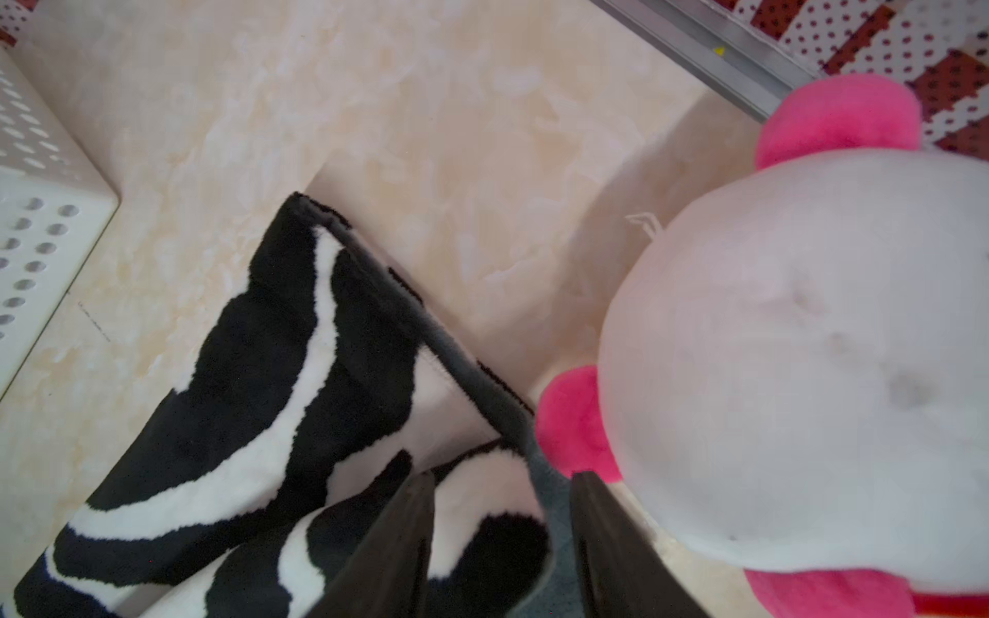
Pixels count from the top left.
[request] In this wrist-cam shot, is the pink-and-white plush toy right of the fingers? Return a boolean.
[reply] True
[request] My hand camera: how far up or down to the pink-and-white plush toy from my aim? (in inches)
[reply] 1.3 up
